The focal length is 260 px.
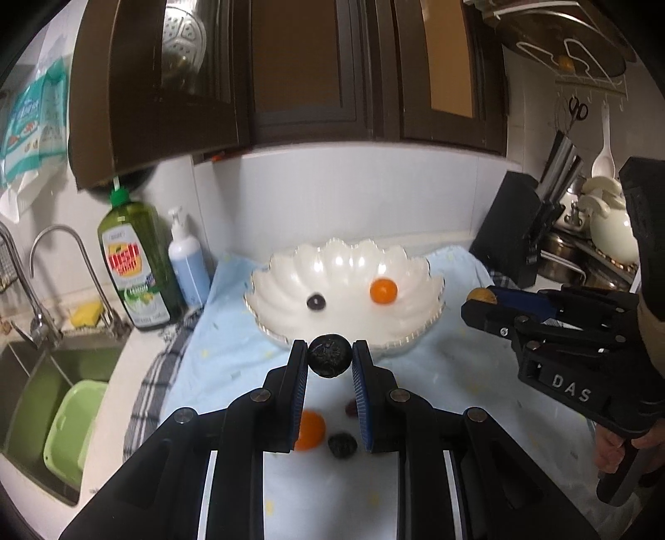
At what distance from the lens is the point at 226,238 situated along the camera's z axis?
442 mm

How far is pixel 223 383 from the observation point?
283 mm

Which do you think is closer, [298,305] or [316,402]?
[316,402]

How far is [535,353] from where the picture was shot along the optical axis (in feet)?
0.257

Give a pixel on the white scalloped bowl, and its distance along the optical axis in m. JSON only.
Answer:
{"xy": [266, 299], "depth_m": 0.378}

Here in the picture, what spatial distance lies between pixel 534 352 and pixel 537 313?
66 mm

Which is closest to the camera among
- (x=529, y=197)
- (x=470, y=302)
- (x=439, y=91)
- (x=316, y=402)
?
(x=470, y=302)

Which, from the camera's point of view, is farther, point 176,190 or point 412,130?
point 412,130

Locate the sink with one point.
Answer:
[50, 382]

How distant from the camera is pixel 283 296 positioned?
1.357ft

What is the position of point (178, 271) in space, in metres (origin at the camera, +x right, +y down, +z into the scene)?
(-0.253, -0.018, 0.376)

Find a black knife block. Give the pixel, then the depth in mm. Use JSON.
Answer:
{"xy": [515, 233], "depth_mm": 391}

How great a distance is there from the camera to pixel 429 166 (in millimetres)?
453

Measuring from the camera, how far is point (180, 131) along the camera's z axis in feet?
0.618

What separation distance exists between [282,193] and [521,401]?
48.4 centimetres

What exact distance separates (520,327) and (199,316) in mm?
433

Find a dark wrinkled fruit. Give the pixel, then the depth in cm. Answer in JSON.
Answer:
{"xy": [329, 362], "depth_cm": 11.4}

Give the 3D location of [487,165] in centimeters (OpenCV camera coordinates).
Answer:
(37.4, -27.6, 47.5)

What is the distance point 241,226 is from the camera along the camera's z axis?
43.8 centimetres

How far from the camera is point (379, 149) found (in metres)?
0.418

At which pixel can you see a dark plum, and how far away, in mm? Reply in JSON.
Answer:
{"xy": [342, 445], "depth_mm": 203}

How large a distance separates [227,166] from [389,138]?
0.333m
